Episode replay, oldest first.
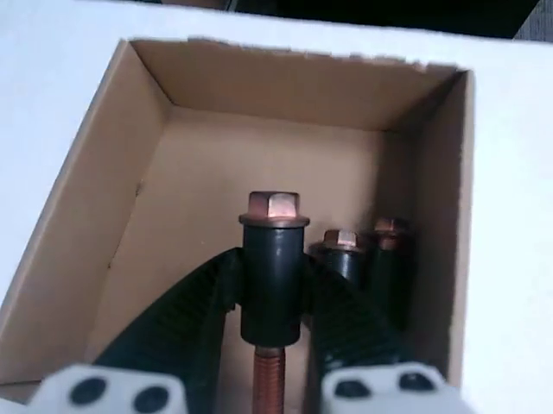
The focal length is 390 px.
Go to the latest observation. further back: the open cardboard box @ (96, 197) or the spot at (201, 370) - the open cardboard box @ (96, 197)
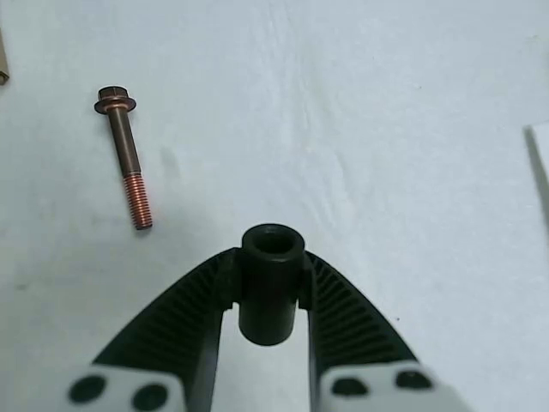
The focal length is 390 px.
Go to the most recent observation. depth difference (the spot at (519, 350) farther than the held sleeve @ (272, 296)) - 6.1 centimeters
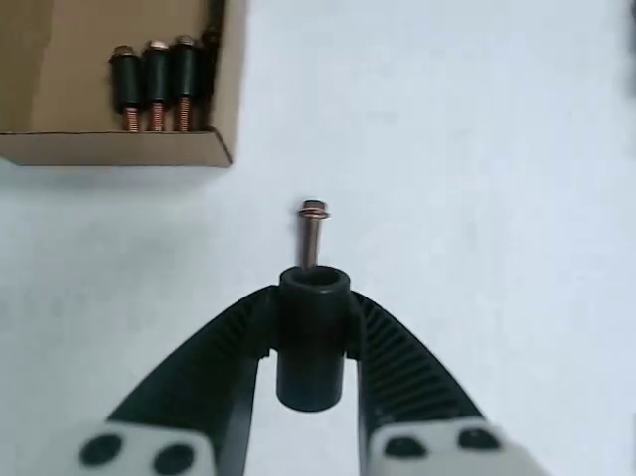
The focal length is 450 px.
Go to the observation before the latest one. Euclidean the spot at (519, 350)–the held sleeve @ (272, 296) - 13.9 centimeters
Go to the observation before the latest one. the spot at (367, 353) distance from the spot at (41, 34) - 22.8 centimeters
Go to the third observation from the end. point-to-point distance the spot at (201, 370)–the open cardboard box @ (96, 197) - 12.2 centimeters
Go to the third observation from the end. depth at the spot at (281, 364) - 12.9 centimeters
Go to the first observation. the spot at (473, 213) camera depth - 18.3 centimeters
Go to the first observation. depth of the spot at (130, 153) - 19.7 centimeters
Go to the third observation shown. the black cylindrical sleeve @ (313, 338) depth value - 12.1 centimeters
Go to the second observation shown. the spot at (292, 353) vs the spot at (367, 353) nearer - the spot at (367, 353)
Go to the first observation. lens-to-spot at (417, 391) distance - 7.5 centimeters
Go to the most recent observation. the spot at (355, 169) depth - 28.9 centimeters
